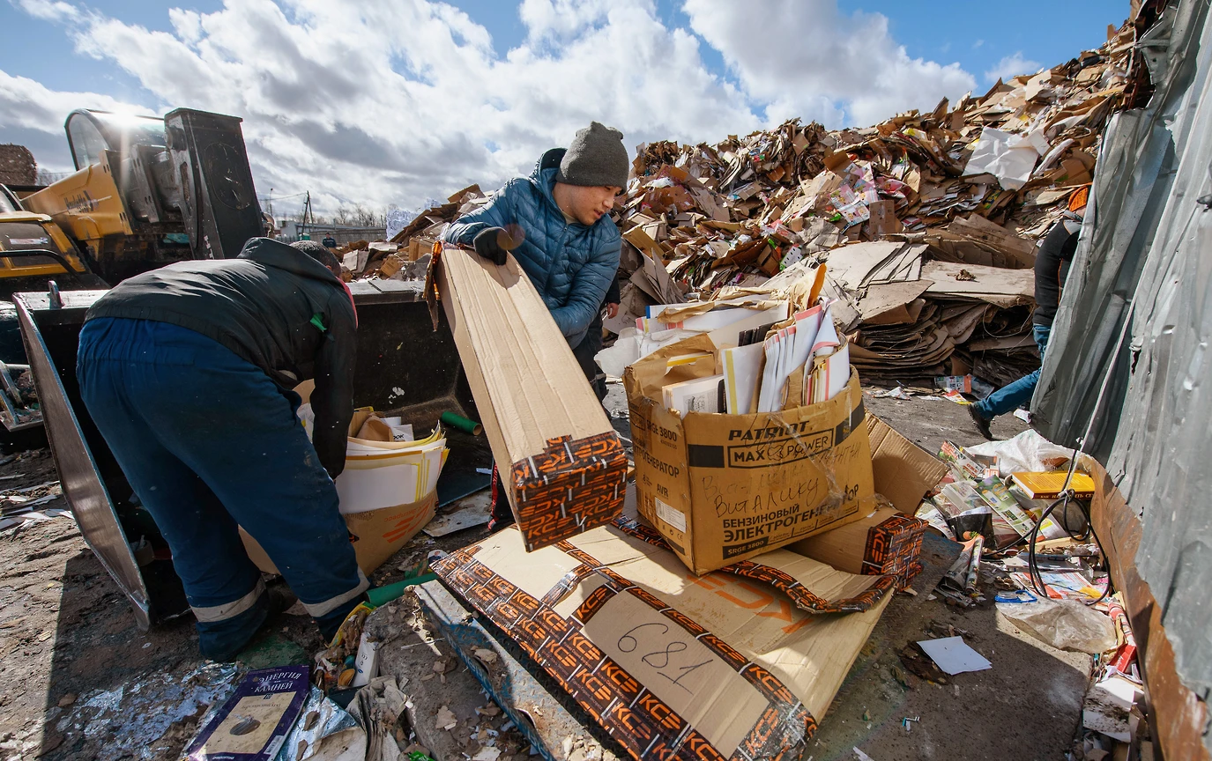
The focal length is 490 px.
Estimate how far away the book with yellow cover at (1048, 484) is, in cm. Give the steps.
Opposite edges: (1013, 482), (1094, 483)
Physical span: about 37.2 cm
Span in pixels = sqrt((1094 - 1013)^2 + (483 - 482)^2) = 81 px
Distance = focal length * physical span / span in pixels = 490 * 37.2 / 81 = 225.0 cm
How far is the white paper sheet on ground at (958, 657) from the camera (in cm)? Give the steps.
Opposite edges: (917, 642), (991, 667)
Physical span: about 24.5 cm
Span in pixels = sqrt((991 - 917)^2 + (667 - 642)^2) = 78 px
Distance = focal length * physical span / span in pixels = 490 * 24.5 / 78 = 153.9 cm
